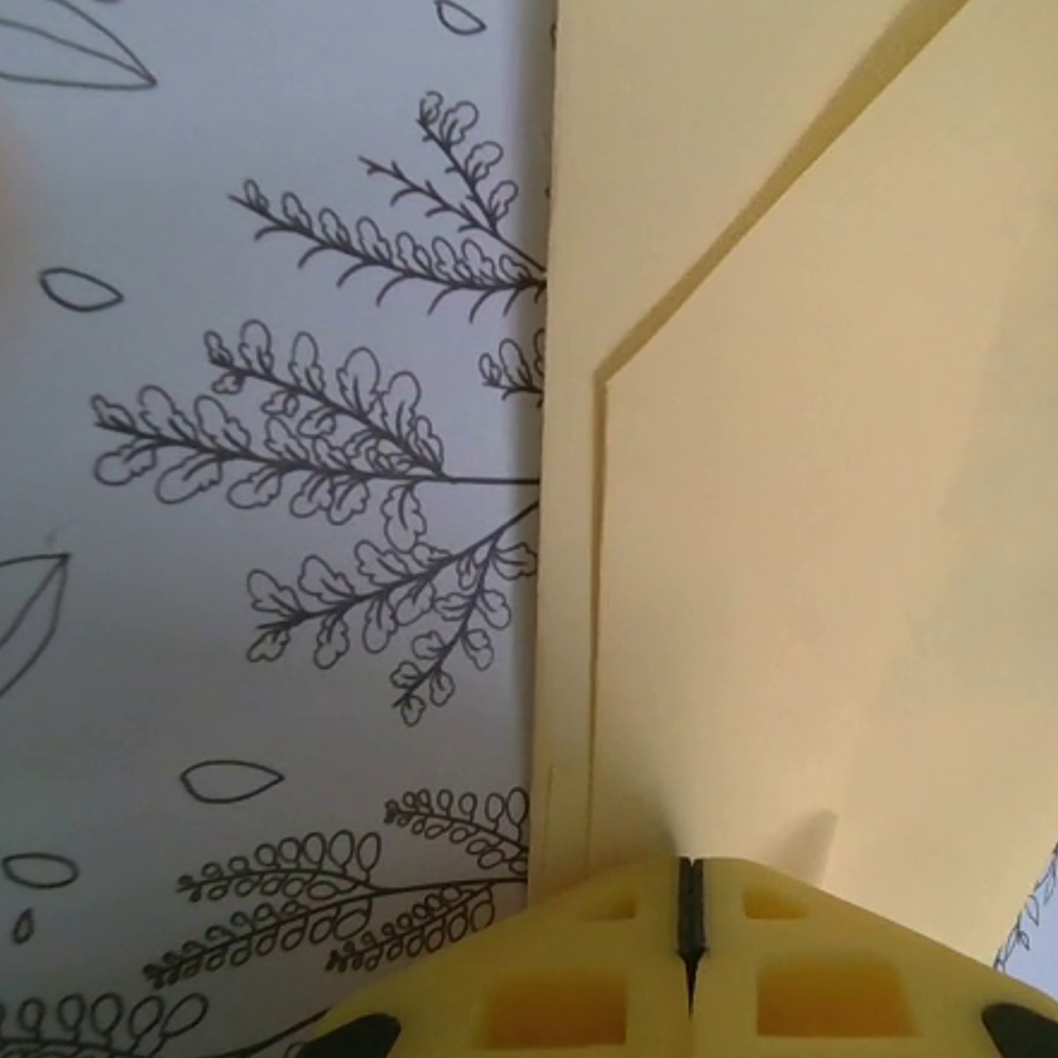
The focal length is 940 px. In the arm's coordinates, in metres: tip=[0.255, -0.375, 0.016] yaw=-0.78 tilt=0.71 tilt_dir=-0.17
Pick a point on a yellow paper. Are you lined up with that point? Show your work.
Yellow paper: pixel (857, 454)
Where the gripper would land, going straight down: (671, 897)
Gap right in the image ~ 0.025 m
Gap up in the image ~ 0.046 m
Image right, in the arm's axes = (cos(yaw), sin(yaw)) = (cos(-0.78), sin(-0.78)) = (0.711, -0.703)
Image up, in the arm's axes = (-sin(yaw), cos(yaw)) = (0.703, 0.711)
Move = gap right * image right + gap up * image up = 0.025 * (0.711, -0.703) + 0.046 * (0.703, 0.711) = (0.050, 0.015) m
Goal = tip + move = (0.255, -0.375) + (0.050, 0.015) = (0.305, -0.360) m
Length of the move = sqrt(0.050**2 + 0.015**2) = 0.052 m
Lined up (within 0.02 m)? 0.052 >= 0.02, so no
